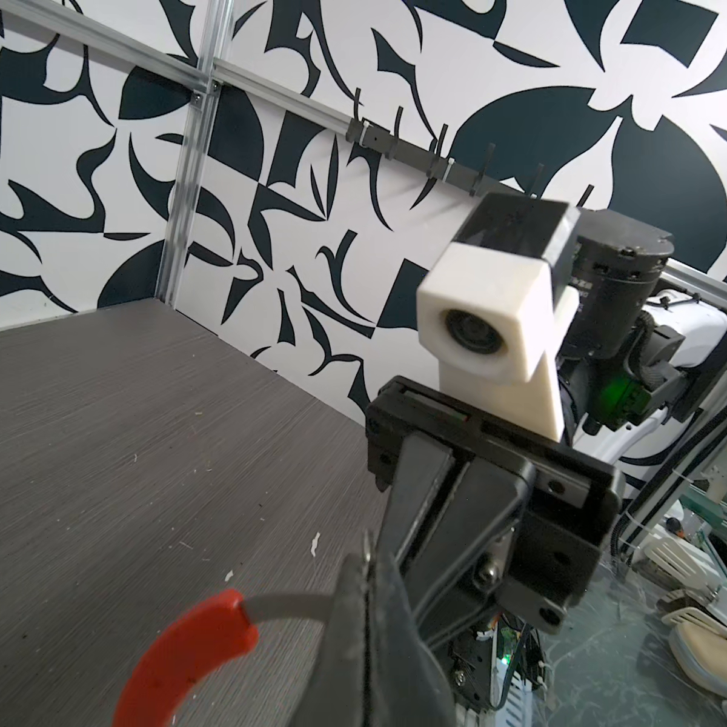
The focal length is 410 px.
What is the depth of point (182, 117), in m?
0.780
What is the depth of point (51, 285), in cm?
68.8
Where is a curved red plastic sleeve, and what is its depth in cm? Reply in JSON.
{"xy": [211, 634], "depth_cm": 10.8}
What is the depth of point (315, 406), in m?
0.765
